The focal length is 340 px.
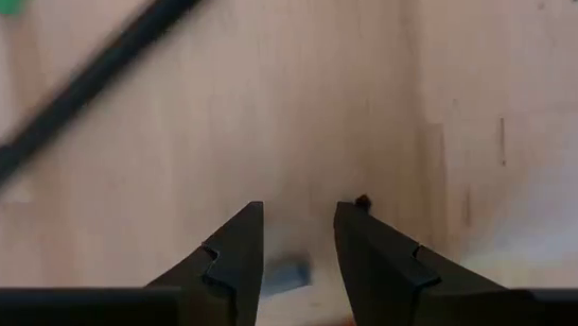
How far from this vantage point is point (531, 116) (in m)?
0.098

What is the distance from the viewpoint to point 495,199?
102 millimetres

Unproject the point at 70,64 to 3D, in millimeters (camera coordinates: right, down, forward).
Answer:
(-72, -33, 109)

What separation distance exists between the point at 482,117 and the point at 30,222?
0.500 ft

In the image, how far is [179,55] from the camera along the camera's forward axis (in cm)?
10.5

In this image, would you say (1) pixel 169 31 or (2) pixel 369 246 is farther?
(1) pixel 169 31

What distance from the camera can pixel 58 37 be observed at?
108 mm

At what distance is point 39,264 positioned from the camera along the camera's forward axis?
0.392 feet

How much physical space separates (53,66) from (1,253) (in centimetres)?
7.2

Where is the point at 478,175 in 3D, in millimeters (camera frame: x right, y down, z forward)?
(55, 4, 102)

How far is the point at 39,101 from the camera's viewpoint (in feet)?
0.366

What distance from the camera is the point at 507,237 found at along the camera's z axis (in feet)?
0.338

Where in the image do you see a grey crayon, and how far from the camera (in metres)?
(286, 274), 0.109 metres

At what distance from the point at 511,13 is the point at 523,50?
0.035 ft

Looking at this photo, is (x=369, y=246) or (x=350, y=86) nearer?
(x=369, y=246)

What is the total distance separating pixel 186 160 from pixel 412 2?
82 millimetres

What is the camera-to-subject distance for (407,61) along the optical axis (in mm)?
99
